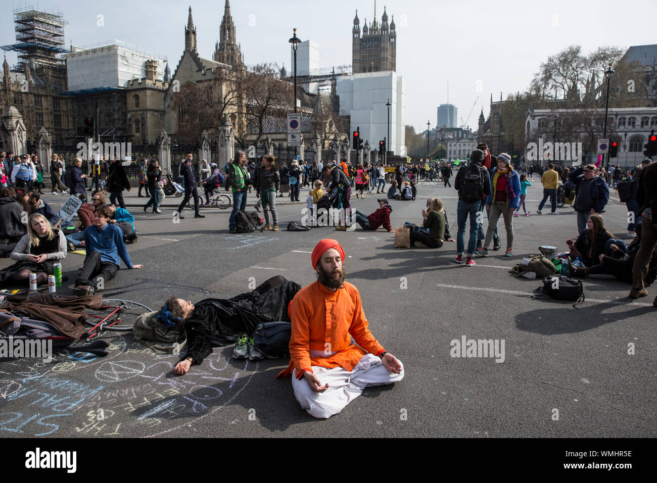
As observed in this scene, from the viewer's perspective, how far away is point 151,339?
15.6 feet

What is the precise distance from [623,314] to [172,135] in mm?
60766

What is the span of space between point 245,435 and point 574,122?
73.2m

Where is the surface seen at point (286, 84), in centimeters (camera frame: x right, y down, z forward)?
(-384, -1432, 4156)

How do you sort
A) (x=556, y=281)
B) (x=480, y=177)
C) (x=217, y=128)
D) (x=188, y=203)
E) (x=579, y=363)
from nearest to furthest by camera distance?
(x=579, y=363) < (x=556, y=281) < (x=480, y=177) < (x=188, y=203) < (x=217, y=128)

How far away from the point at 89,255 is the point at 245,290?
2.50 meters

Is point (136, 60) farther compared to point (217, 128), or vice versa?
point (136, 60)

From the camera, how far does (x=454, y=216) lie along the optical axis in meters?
15.6

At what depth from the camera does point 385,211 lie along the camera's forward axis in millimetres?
12047

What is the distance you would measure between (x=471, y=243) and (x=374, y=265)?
1797mm

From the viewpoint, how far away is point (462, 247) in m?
8.48

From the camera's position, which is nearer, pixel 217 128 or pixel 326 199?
pixel 326 199

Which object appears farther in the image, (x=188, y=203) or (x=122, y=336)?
(x=188, y=203)

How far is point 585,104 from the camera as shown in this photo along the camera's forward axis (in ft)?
223

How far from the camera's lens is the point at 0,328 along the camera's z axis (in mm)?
4328

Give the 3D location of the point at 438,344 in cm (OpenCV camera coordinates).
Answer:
(114, 107, 473)

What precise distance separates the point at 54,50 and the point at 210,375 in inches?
3493

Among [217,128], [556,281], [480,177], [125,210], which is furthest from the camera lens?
[217,128]

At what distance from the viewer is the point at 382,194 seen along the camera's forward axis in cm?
2709

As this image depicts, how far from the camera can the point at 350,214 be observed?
42.0 feet

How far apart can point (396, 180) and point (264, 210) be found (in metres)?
14.3

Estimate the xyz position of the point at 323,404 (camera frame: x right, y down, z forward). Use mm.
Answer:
(-35, 1192, 3330)

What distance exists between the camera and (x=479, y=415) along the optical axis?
3377mm
